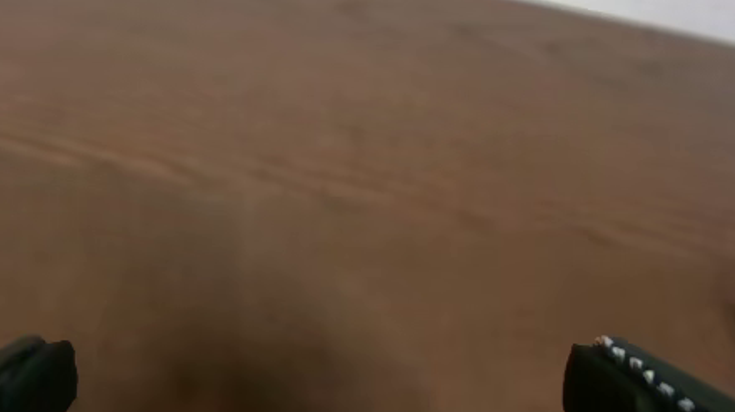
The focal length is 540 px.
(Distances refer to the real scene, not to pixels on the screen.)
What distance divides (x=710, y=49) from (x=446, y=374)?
1.815 feet

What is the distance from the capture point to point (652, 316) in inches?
12.91

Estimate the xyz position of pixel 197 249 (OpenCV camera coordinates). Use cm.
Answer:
(-8.7, 2.2, 27.4)

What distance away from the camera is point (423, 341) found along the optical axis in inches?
10.83

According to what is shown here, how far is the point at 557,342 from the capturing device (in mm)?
297

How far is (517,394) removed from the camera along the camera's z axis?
270 millimetres

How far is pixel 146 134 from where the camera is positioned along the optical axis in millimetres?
317

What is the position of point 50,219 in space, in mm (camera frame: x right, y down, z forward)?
(-160, 7, 262)

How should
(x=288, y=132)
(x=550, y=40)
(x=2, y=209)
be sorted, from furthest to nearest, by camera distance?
1. (x=550, y=40)
2. (x=288, y=132)
3. (x=2, y=209)

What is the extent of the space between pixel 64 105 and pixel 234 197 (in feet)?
0.407

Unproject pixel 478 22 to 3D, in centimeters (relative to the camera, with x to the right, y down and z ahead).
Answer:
(10.6, -17.8, 52.4)

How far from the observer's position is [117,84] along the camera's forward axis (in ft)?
1.112

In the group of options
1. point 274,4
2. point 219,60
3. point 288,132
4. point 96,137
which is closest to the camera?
point 96,137

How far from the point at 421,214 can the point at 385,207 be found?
0.076 feet

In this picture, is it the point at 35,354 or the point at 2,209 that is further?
the point at 2,209

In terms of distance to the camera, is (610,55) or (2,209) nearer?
(2,209)

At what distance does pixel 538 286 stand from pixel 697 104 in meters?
0.322

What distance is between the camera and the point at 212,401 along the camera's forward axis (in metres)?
0.228

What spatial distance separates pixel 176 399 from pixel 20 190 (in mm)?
141

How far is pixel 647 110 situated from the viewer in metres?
0.487

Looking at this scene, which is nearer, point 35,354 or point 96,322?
point 35,354

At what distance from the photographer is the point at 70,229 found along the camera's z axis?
26.1 centimetres

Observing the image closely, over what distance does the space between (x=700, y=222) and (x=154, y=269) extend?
1.199ft
